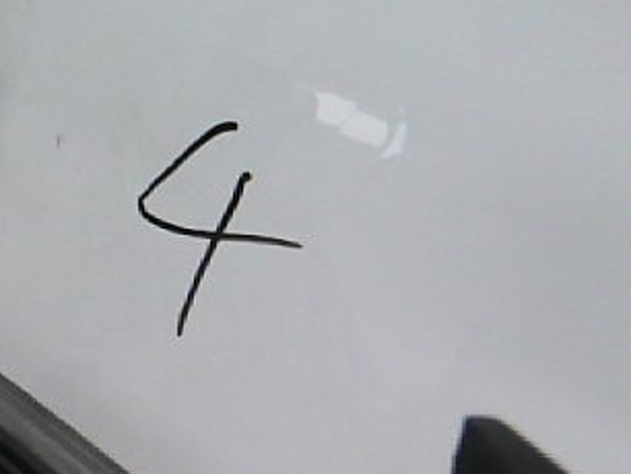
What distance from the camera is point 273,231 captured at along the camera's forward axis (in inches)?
13.35

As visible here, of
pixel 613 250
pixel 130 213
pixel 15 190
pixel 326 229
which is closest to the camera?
pixel 613 250

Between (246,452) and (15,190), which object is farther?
(15,190)

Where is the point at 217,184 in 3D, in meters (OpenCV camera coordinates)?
(-0.034, -0.019, 0.353)

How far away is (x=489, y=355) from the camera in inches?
11.66

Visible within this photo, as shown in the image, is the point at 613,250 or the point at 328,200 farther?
the point at 328,200

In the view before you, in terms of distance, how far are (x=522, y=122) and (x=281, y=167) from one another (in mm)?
84

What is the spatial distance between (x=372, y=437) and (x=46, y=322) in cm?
15.5

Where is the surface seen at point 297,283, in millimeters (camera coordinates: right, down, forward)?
(-6, 15, 334)

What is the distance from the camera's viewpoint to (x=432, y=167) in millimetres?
306

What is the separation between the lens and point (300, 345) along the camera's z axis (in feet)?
1.09

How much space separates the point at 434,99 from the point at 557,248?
0.188 ft

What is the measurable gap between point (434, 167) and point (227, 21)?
9.6 centimetres

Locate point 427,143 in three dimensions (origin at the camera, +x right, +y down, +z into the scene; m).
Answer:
(0.033, -0.028, 0.307)

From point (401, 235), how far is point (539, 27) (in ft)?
0.23

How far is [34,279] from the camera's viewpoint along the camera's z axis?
0.41 meters

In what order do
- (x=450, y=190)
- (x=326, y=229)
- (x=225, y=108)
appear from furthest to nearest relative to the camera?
(x=225, y=108) > (x=326, y=229) > (x=450, y=190)

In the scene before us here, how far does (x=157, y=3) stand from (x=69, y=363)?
0.477 feet

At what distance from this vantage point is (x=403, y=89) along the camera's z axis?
0.31 m

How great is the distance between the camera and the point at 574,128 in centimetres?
28.2

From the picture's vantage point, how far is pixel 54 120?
400 millimetres

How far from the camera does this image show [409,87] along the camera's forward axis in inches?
12.21
